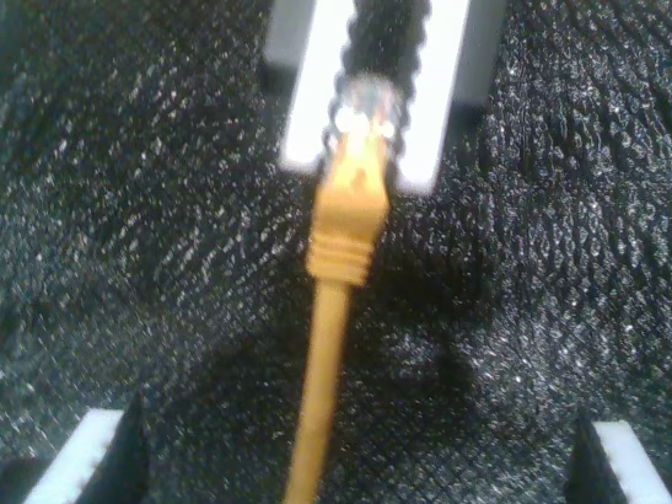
The camera's distance to the point at (74, 153) is greater than its distance to the point at (424, 481) by 2.2 in.
The estimated depth of the point at (42, 82) from the camera is 16.7 in.
Seen from the camera, the point at (268, 346) lies at a depth of 14.8 in.
The point at (595, 35) lies at roughly 15.7 in from the camera.
The point at (259, 138) lies at roughly 15.8 in from the camera.
